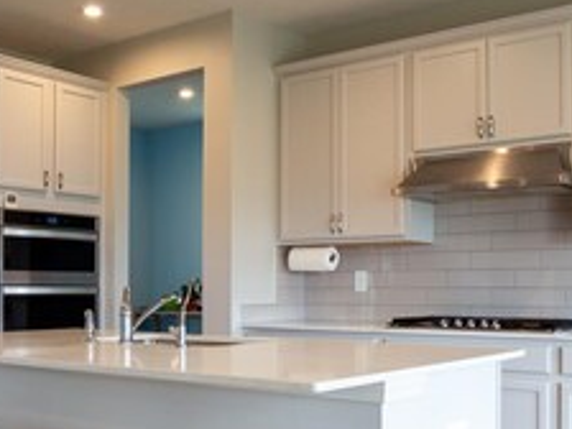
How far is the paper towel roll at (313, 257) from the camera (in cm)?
496.5
